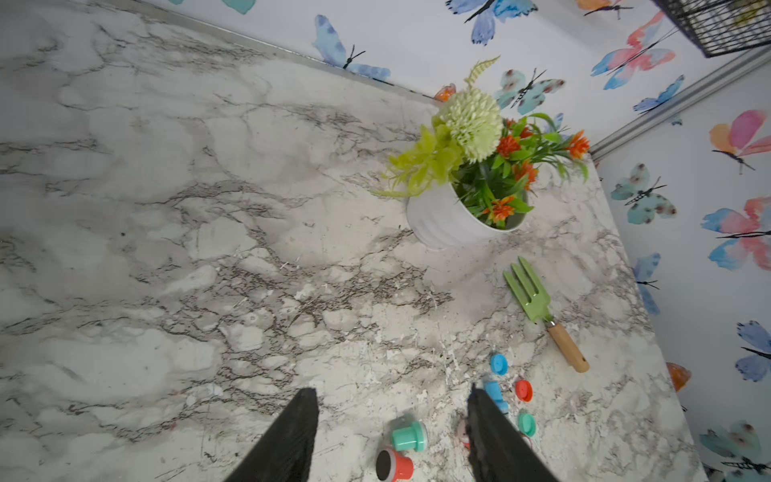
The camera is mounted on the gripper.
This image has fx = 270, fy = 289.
The straight-line distance between the gripper tips and the teal cap at (526, 423) is 38.1 cm.
Distance from the claw tips to the white flower pot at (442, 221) is estimated at 23.6 cm.
The gripper's vertical error to the coral stamp at (394, 464), expressed in its own frame, is 20.7 cm down.
The straight-line distance between the gripper tips and the red cap at (524, 391) is 38.2 cm.
Horizontally, the teal stamp at (408, 436) is offset from the gripper to the right.
Of the blue cap at (498, 364) and the green hand fork, the one with less distance to the fingertips is the blue cap.
